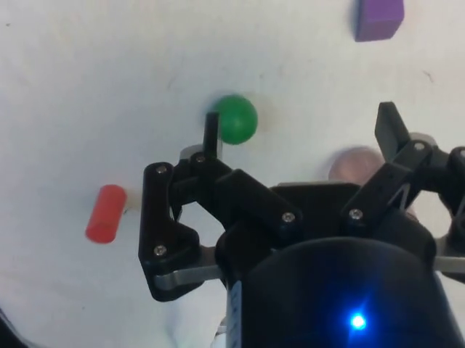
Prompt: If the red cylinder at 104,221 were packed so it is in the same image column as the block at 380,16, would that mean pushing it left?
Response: No.

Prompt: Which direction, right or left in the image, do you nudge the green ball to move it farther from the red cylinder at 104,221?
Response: Right.

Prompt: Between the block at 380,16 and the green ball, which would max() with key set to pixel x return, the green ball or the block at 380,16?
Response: The block.

